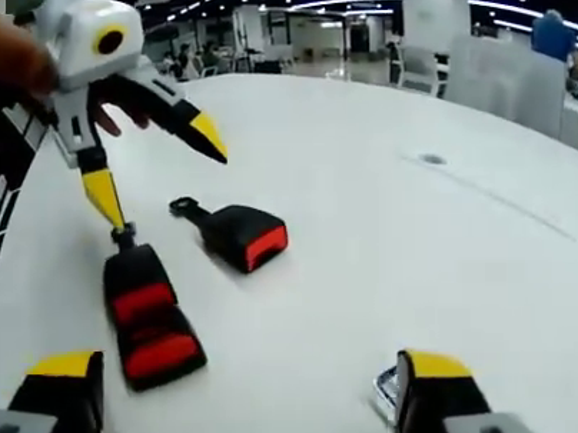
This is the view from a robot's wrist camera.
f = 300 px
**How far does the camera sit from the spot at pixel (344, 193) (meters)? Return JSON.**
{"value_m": 0.347}

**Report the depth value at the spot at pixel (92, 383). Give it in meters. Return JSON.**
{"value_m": 0.100}

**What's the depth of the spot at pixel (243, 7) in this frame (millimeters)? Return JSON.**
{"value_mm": 5139}

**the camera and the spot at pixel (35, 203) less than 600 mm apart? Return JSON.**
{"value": true}

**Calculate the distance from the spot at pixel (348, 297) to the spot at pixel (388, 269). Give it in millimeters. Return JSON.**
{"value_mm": 48}

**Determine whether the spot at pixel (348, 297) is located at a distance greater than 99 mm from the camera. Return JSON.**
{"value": true}

